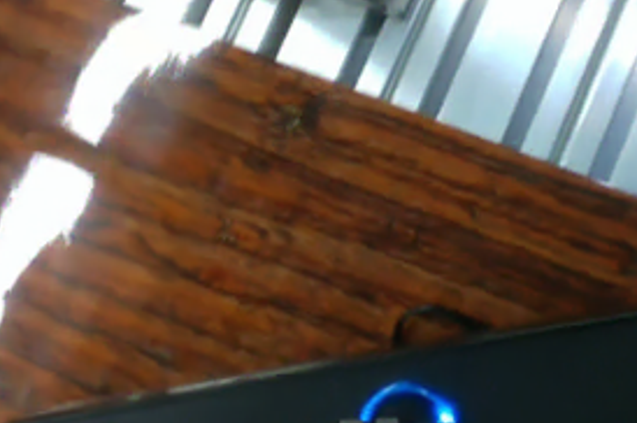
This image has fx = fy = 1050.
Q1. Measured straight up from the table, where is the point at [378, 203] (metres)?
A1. 0.000

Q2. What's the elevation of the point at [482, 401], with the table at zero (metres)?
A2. 0.061

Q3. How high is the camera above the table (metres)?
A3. 0.453

